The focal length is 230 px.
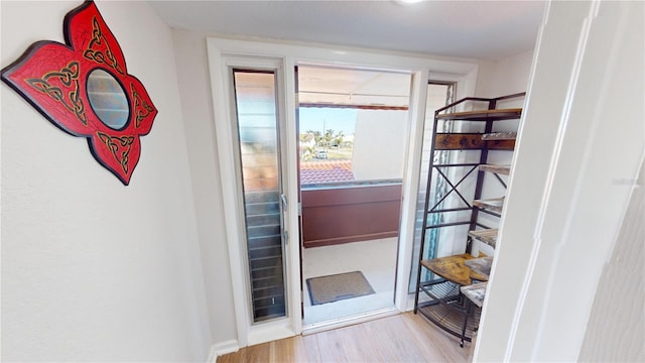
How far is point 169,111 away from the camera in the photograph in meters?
1.20

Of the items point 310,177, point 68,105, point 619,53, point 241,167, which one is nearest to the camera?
point 619,53

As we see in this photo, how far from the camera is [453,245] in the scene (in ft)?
6.86

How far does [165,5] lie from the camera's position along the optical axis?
1.01 meters

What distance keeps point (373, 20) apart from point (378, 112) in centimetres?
220

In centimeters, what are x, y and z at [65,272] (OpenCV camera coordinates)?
(-65, 23, 57)

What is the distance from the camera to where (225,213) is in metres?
1.50

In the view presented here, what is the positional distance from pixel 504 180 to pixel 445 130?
1.87ft

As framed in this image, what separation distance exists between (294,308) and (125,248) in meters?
1.33

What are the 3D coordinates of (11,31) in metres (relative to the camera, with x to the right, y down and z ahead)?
(-0.65, -0.31, 0.47)

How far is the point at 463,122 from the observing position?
72.6 inches

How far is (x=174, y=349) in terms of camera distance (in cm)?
113

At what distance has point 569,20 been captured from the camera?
25cm

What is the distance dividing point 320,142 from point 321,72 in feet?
3.55

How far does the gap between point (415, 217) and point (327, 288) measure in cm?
120

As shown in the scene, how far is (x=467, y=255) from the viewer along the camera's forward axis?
2.02 meters

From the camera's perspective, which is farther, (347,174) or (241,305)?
(347,174)

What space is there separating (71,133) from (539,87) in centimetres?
99

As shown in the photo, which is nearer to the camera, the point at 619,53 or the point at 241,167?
the point at 619,53

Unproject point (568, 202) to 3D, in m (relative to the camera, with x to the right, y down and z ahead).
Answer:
(0.30, 0.02, 0.27)

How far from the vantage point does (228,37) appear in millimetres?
1293

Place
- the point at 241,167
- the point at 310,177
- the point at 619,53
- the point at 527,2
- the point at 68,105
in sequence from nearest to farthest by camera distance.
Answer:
1. the point at 619,53
2. the point at 68,105
3. the point at 527,2
4. the point at 241,167
5. the point at 310,177

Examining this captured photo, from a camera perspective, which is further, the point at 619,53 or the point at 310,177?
the point at 310,177
